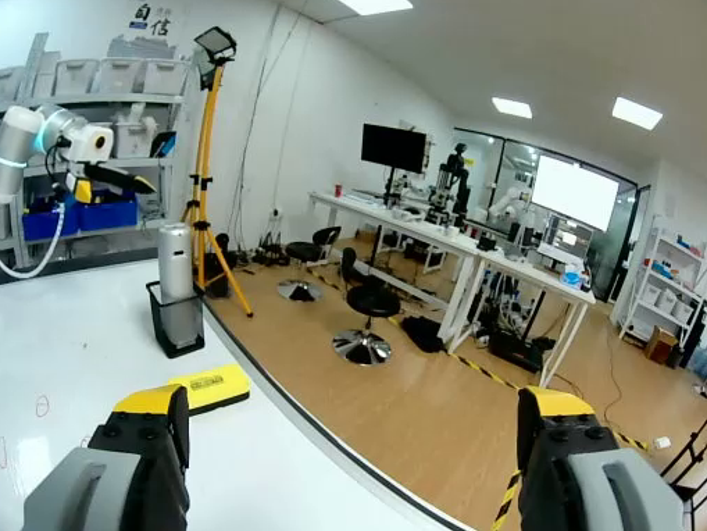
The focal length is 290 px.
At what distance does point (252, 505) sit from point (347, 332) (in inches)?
66.58

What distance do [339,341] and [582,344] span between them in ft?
8.414

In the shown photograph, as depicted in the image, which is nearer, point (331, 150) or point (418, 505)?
point (418, 505)

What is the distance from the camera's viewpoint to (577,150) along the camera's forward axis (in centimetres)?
386.6

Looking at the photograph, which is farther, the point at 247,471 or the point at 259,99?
the point at 259,99

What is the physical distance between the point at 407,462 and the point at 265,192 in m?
2.622

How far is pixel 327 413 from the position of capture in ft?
4.128

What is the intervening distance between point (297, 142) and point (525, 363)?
2957 millimetres

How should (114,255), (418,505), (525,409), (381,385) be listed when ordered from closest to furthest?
1. (525,409)
2. (418,505)
3. (114,255)
4. (381,385)

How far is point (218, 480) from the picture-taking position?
221 mm

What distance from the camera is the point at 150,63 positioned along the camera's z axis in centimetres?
112.2

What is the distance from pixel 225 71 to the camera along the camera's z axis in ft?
6.515

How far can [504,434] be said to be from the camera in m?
1.208

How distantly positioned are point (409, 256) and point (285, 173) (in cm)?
194.5

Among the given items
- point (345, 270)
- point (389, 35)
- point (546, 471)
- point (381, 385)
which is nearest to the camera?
point (546, 471)

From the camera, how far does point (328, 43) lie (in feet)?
8.573

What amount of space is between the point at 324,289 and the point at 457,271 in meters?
1.957

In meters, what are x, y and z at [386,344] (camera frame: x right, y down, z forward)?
(0.216, 0.509, 1.847)

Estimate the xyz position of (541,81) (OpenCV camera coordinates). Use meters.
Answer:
(2.253, -2.209, 2.458)

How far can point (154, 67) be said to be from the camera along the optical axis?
45.63 inches

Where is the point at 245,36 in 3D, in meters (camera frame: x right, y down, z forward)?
(-0.994, -2.097, 1.944)

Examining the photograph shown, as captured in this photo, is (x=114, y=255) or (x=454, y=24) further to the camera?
(x=454, y=24)

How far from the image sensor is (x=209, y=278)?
6.492ft
